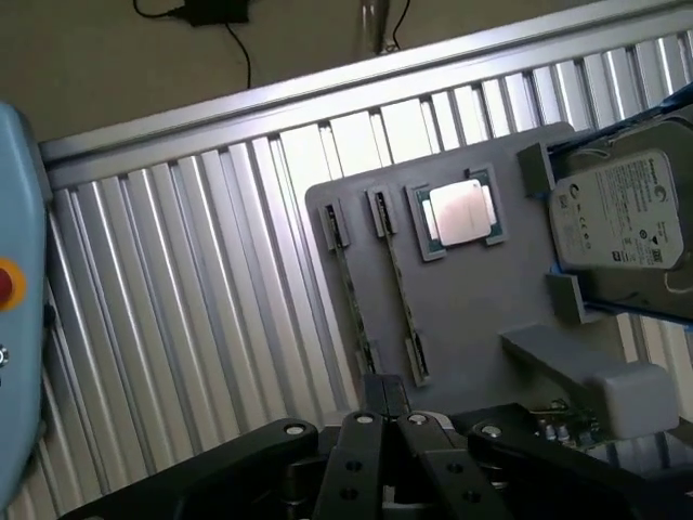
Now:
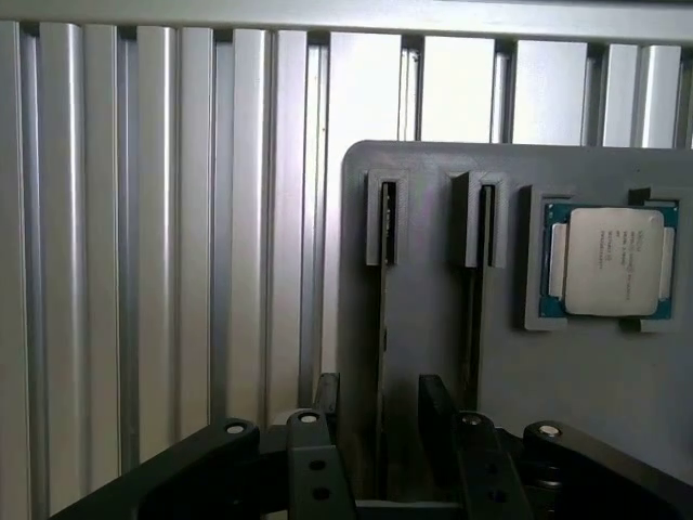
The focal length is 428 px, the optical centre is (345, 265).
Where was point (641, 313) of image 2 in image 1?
[483, 235]
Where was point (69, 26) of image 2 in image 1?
[143, 171]
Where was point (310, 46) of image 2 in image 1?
[270, 142]
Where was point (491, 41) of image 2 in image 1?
[365, 112]
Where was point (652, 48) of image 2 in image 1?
[455, 90]
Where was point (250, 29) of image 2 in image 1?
[236, 144]
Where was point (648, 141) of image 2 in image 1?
[468, 140]
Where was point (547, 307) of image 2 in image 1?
[432, 245]
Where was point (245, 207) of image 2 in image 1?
[260, 239]
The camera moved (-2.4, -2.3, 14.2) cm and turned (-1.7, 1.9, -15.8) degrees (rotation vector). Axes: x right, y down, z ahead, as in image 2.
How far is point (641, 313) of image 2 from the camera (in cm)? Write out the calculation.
In image 1: (483, 235)
Lens distortion: small
Corrected for the turn = (483, 235) rotated by (1.7, -1.9, 15.8) degrees = (472, 259)
Disparity in x = 472 - 641 = -169 px
Pixels from centre = 472 - 345 = 127 px
Depth = (focal length * move right - pixels from centre * move ahead) / disparity = (428 * (-2.4) - 127 * 14.2) / (-169) = (-1027.2 - 1803.4) / (-169) = -2830.6 / (-169) = 16.7 cm
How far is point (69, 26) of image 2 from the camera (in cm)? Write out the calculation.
In image 1: (143, 171)
Lens distortion: small
Corrected for the turn = (143, 171) rotated by (1.7, -1.9, 15.8) degrees = (160, 101)
Disparity in x = 160 - 69 = 91 px
Pixels from centre = 160 - 345 = -185 px
Depth = (focal length * move right - pixels from centre * move ahead) / disparity = (428 * (-2.4) - (-185) * 14.2) / 91 = (-1027.2 - (-2627)) / 91 = 1599.8 / 91 = 17.6 cm
